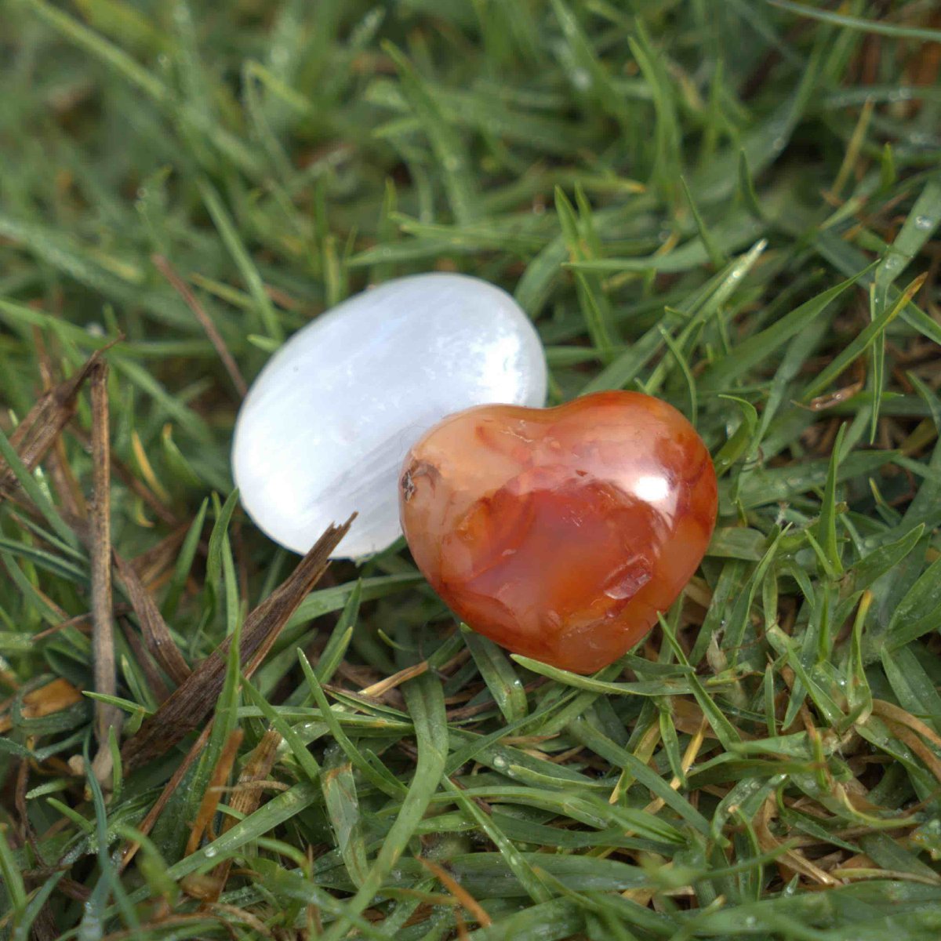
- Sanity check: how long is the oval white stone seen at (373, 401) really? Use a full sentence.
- Based on the photo, the length of the oval white stone seen at (373, 401) is estimated at 34 millimeters.
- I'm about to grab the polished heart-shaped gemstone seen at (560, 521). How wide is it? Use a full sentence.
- Edge to edge, the polished heart-shaped gemstone seen at (560, 521) spans 28 millimeters.
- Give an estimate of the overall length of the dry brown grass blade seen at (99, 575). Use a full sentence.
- The longest side of the dry brown grass blade seen at (99, 575) is approximately 42 millimeters.
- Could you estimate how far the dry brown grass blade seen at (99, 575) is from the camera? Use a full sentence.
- The distance between the lens and the dry brown grass blade seen at (99, 575) is 132 millimeters.
